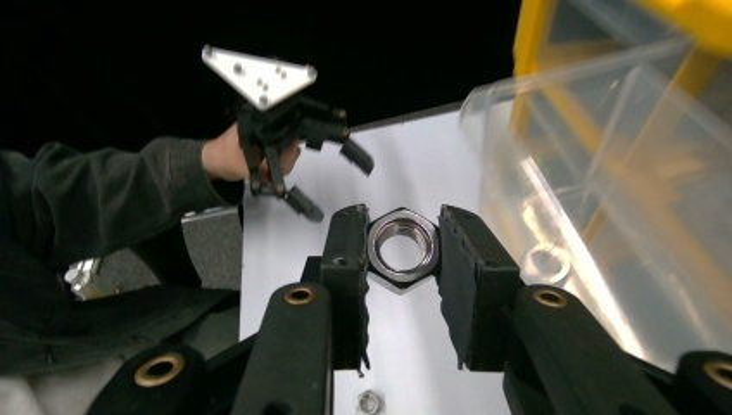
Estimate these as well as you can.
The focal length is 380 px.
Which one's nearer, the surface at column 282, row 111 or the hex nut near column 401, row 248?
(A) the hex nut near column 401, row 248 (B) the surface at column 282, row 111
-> (B) the surface at column 282, row 111
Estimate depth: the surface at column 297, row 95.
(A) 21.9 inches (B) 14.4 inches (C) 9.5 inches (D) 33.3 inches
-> (B) 14.4 inches
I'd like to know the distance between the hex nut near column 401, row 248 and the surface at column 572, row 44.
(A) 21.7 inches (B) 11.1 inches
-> (B) 11.1 inches
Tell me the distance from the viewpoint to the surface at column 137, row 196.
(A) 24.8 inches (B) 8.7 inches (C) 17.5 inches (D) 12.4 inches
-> (C) 17.5 inches
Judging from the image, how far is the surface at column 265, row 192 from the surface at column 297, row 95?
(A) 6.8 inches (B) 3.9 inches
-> (B) 3.9 inches
